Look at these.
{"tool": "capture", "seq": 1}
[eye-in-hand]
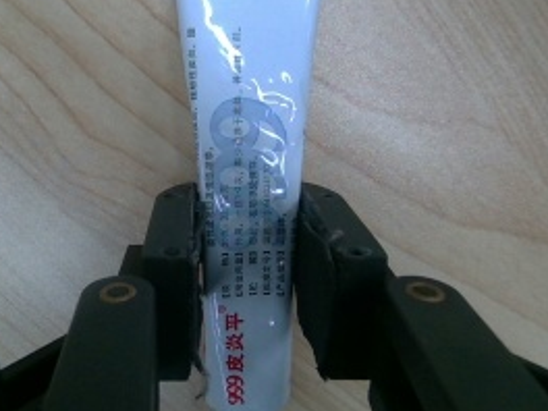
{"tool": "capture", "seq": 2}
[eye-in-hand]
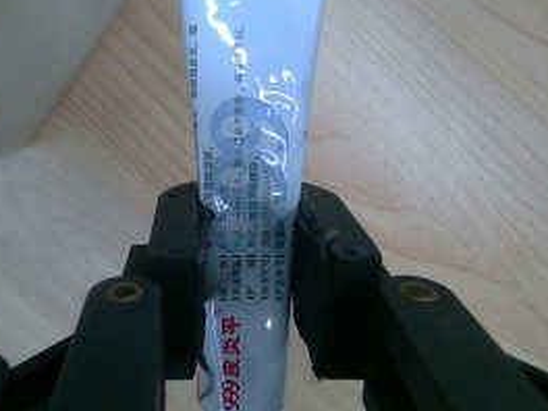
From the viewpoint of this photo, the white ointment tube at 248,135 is 8.3 cm away.
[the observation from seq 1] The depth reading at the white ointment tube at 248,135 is 7.8 cm.
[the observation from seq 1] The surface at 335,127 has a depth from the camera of 10.6 cm.
